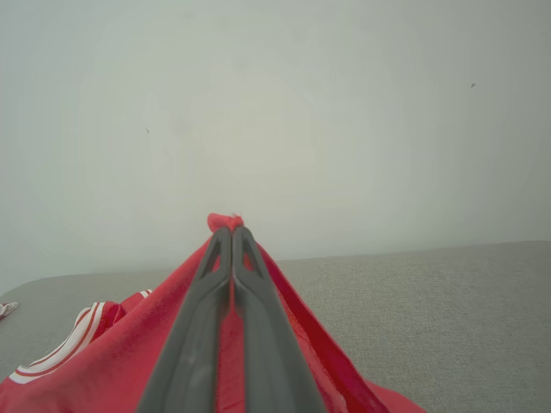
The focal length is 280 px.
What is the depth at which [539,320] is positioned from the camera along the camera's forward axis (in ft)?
0.919

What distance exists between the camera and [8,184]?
0.677 meters

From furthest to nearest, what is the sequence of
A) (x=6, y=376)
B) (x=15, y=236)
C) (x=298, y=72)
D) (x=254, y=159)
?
(x=15, y=236) → (x=254, y=159) → (x=298, y=72) → (x=6, y=376)

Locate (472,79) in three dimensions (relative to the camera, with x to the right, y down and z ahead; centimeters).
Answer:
(30.1, -19.4, 47.5)

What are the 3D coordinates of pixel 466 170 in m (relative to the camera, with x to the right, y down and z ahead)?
(0.323, -0.061, 0.518)

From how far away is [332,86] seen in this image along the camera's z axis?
1.654 ft

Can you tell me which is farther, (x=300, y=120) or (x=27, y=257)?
(x=27, y=257)

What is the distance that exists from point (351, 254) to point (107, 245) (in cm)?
60.3

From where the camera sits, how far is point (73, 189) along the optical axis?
0.650 m

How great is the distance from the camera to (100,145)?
0.601 m

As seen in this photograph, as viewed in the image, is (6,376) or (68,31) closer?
(6,376)

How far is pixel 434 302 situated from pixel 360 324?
88 mm

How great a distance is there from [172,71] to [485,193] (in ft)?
1.974

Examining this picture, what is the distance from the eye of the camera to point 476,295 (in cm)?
32.4

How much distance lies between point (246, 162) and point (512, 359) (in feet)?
1.534

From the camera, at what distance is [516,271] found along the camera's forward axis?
35.7cm

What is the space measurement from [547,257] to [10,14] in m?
1.028

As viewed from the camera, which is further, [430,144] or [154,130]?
[154,130]

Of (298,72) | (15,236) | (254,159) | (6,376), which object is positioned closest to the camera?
(6,376)

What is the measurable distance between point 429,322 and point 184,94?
0.530m

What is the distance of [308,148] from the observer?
54.2cm

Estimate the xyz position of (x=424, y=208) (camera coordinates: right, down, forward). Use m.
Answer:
(0.271, 0.005, 0.548)

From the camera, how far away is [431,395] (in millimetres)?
224
